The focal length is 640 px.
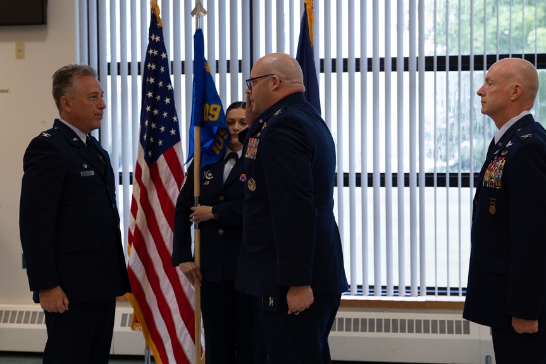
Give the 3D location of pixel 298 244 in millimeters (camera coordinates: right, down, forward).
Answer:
(84, 204, 2058)

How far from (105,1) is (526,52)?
9.27 feet

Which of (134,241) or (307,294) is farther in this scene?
(134,241)

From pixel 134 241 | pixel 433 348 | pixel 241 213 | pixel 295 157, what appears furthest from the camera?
pixel 433 348

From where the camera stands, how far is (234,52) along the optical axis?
430 centimetres

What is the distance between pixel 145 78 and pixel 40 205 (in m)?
1.23

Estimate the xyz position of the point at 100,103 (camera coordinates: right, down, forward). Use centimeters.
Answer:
(-74, -34, 272)

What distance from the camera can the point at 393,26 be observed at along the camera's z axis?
4.17 m

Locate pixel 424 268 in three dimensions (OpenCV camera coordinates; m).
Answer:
(0.99, 0.56, 4.16)

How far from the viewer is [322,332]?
2231 mm

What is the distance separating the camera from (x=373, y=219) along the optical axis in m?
4.21

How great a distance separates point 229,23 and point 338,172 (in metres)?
1.25

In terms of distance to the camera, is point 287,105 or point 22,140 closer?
point 287,105

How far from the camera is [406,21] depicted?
4158mm

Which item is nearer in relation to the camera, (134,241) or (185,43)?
(134,241)

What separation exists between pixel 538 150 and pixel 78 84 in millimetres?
1804

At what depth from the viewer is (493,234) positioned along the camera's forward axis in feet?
7.28

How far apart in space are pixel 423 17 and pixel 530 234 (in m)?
2.37

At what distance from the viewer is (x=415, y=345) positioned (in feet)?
13.3

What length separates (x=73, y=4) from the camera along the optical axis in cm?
437

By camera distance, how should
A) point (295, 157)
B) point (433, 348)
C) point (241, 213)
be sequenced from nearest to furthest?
point (295, 157) < point (241, 213) < point (433, 348)

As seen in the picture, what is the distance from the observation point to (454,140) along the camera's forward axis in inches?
163

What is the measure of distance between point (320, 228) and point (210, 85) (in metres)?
1.38
